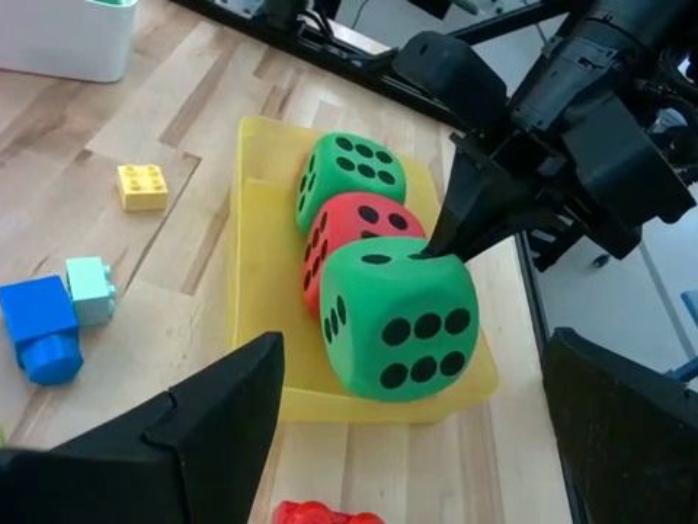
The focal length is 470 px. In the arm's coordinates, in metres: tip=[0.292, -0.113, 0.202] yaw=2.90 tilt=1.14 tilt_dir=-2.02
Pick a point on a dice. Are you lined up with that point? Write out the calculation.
Dice: at (400, 320)
Going straight down, the gripper lands: below the image
Offset right in the image ≈ 0.058 m
Offset up in the image ≈ 0.099 m
Image right, in the arm's axes = (cos(yaw), sin(yaw)) = (cos(2.90), sin(2.90)) = (-0.971, 0.239)
Image up, in the arm's axes = (-sin(yaw), cos(yaw)) = (-0.239, -0.971)
Move = offset right · image right + offset up · image up = 0.058 · (-0.971, 0.239) + 0.099 · (-0.239, -0.971) = (-0.080, -0.082) m
Target = tip + move = (0.292, -0.113) + (-0.080, -0.082) = (0.212, -0.195) m
Distance to move = √((-0.080)² + (-0.082)²) = 0.115 m
Lined up (within 0.02 m)? 0.115 ≥ 0.02, so no
